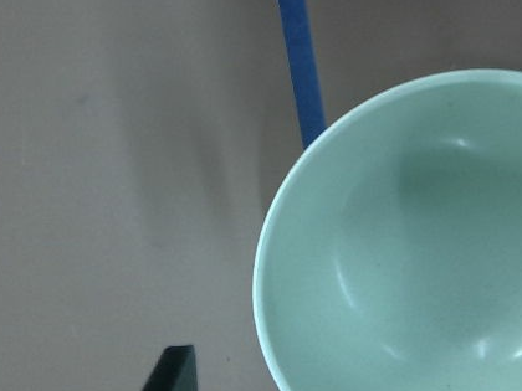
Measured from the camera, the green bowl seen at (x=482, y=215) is 216 millimeters away.
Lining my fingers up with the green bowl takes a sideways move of 47 millimeters right.
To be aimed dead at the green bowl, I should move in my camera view up.
